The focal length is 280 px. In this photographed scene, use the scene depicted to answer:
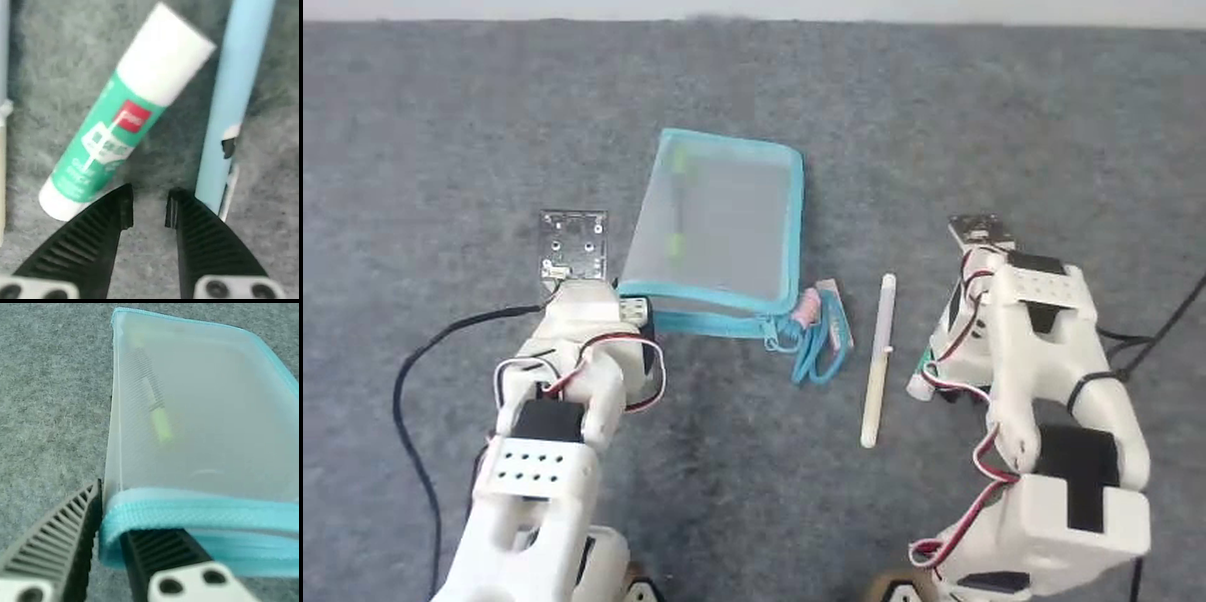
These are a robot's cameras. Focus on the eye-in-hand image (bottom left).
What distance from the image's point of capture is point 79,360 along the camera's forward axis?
0.21m

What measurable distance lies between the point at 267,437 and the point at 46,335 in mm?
182

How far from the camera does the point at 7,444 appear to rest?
0.19 metres

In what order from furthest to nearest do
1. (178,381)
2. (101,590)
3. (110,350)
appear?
(110,350)
(178,381)
(101,590)

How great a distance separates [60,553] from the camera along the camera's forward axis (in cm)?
7.2

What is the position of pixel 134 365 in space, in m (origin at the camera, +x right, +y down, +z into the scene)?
(-0.010, -0.058, 0.187)

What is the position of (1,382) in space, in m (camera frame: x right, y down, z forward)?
(-0.110, -0.052, 0.204)

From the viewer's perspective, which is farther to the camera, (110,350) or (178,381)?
(110,350)

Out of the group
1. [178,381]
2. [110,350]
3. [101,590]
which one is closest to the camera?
[101,590]

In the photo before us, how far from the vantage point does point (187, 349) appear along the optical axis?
0.20 metres

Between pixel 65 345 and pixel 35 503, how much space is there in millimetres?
126

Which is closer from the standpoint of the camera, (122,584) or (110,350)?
(122,584)

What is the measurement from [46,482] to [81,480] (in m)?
0.02

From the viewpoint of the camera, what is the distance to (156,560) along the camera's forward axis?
0.07 metres

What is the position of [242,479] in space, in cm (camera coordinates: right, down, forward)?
(5.2, 1.5, 16.1)

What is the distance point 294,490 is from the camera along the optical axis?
0.530 ft

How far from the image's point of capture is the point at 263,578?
165mm

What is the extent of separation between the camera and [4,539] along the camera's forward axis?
0.535 ft

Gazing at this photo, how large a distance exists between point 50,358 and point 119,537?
17.8cm

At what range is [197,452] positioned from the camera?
0.16 m

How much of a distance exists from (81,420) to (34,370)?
57 millimetres

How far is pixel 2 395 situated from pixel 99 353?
7.9cm

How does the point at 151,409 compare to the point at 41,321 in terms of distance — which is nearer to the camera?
the point at 151,409
